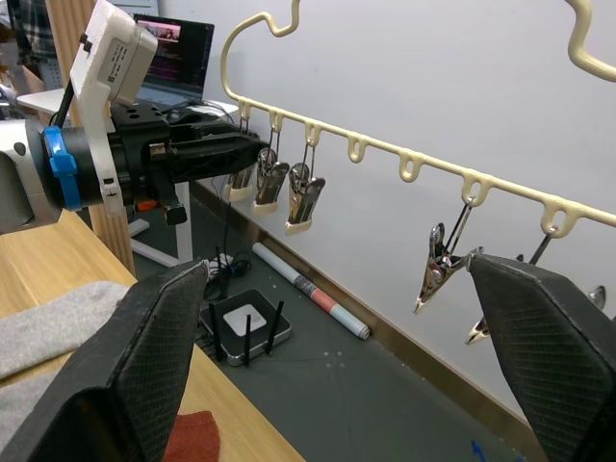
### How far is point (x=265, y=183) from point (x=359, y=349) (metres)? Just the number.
1.023

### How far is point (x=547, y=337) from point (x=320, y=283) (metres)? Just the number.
1.289

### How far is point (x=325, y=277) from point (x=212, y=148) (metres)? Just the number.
1.118

